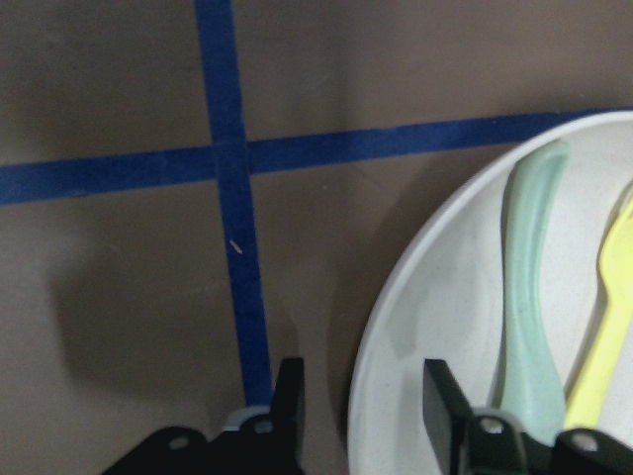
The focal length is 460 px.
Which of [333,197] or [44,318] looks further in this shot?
[333,197]

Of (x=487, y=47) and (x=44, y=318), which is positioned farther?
(x=487, y=47)

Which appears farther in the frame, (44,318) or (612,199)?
(612,199)

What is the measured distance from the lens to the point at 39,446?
5.52 inches

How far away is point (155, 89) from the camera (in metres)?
0.129

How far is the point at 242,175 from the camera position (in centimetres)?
14.3

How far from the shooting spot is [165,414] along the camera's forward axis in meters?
0.153

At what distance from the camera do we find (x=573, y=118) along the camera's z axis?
0.605 feet

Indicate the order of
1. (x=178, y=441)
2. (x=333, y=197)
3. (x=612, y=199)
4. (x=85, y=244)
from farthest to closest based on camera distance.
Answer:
1. (x=612, y=199)
2. (x=333, y=197)
3. (x=85, y=244)
4. (x=178, y=441)

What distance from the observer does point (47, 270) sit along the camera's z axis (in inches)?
5.10

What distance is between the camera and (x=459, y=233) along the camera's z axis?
16.7cm

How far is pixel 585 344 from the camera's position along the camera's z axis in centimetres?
20.3

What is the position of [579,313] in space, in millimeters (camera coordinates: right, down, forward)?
(112, 32, 197)

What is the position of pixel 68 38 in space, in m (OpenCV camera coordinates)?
(-0.065, -0.052, 0.118)

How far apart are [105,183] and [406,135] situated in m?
0.098

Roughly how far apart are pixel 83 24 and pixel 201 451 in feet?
0.363

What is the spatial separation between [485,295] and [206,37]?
0.134 meters

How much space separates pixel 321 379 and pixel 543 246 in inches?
3.86

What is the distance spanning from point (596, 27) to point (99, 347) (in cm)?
21.4

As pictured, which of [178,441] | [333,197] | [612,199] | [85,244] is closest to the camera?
[178,441]

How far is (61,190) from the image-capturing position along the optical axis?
126 mm

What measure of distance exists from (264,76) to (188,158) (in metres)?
0.034

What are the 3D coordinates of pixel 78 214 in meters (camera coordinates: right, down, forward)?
(-0.068, -0.007, 0.129)
